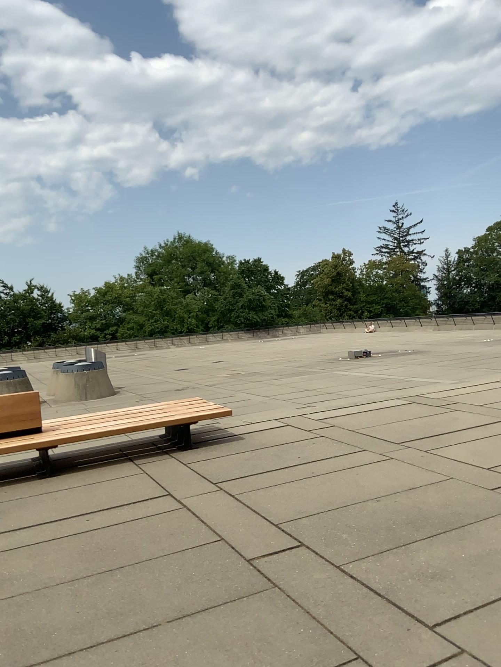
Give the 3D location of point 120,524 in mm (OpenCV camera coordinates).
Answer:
(-980, 1434, 4133)

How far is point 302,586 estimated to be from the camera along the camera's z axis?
9.85 feet

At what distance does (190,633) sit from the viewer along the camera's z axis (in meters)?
2.65

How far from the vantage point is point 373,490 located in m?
4.43

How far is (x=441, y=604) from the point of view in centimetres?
273

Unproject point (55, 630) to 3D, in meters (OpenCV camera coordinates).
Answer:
(-0.97, 1.48, 2.75)

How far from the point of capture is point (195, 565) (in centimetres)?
333

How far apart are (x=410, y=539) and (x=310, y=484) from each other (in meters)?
1.25

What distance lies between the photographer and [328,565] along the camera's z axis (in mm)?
3217

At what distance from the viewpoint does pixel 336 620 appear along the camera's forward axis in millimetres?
2670

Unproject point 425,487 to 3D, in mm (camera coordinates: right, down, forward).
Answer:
(1384, 1241, 4414)

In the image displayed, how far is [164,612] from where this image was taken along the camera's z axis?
2850 millimetres

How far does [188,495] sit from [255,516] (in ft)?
2.68

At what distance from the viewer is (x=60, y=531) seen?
13.4ft
